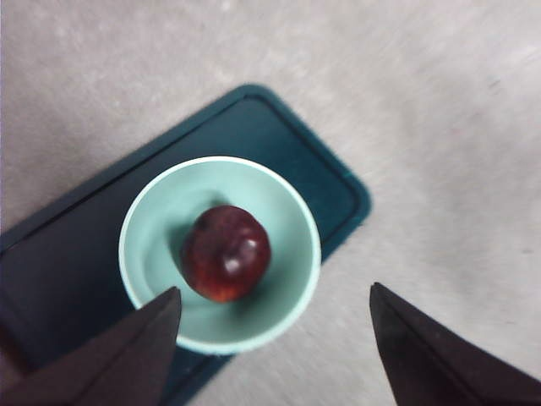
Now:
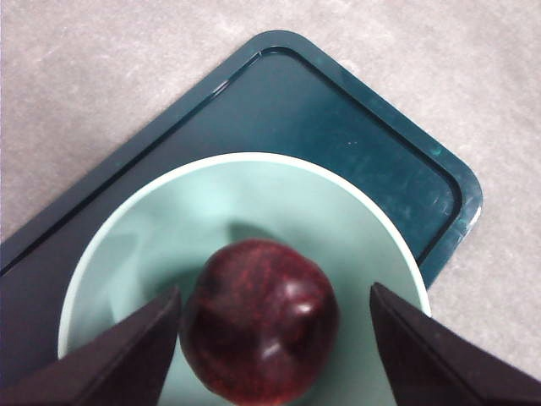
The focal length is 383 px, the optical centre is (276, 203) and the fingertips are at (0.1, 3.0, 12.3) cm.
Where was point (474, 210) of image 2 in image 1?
[366, 213]
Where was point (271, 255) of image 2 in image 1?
[237, 212]
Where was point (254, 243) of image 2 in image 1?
[228, 206]
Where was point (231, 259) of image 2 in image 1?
[214, 212]
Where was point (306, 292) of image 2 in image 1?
[254, 234]
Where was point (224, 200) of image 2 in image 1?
[212, 183]
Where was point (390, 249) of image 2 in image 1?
[303, 220]
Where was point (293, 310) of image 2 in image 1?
[246, 241]
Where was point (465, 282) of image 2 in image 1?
[355, 257]
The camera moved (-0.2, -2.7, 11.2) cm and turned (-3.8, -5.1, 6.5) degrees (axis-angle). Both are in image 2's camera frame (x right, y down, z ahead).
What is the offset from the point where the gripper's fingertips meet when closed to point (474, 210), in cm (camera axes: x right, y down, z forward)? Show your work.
Match in image 1: (366, 213)
Lens distortion: small
Corrected for the turn = (366, 213) rotated by (3.8, 5.1, -6.5) degrees = (402, 175)
Disparity in x = 402 − 474 = -72 px
Pixels from centre = 402 − 276 = 126 px
Depth = (focal length × move right − pixels from centre × move ahead) ÷ disparity = (383 × (-0.2) − 126 × 11.2) ÷ (-72) = (-76.6 − 1411.2) ÷ (-72) = -1487.8 ÷ (-72) = 20.7 cm
Right of the camera = (x − centre x) × depth ÷ focal length = (474 − 276) × 20.7 ÷ 383 = 10.7 cm
Down from the camera = (y − centre y) × depth ÷ focal length = (210 − 203) × 20.7 ÷ 383 = 0.4 cm
From the fingertips = (right, down, depth) − fingertips = (10.7, 0.4, 20.7) − (0.1, 3.0, 12.3) = (10.6, -2.6, 8.4) cm
Is that point where the fingertips would close? no
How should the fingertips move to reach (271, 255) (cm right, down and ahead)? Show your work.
Match in image 1: (237, 212)
Lens distortion: small
Corrected for the turn = (237, 212) rotated by (3.8, 5.1, -6.5) degrees = (271, 189)
Disparity in y = 189 − 255 = -66 px
Pixels from centre = 189 − 203 = -14 px
Depth = (focal length × move down − pixels from centre × move ahead) ÷ disparity = (383 × (-2.7) − (-14) × 11.2) ÷ (-66) = (-1034.1 − (-156.8)) ÷ (-66) = -877.3 ÷ (-66) = 13.3 cm
Right of the camera = (x − centre x) × depth ÷ focal length = (271 − 276) × 13.3 ÷ 383 = -0.2 cm
Down from the camera = (y − centre y) × depth ÷ focal length = (255 − 203) × 13.3 ÷ 383 = 1.8 cm
From the fingertips = (right, down, depth) − fingertips = (-0.2, 1.8, 13.3) − (0.1, 3.0, 12.3) = (-0.3, -1.2, 1.0) cm
Is that point where the fingertips would close? maybe
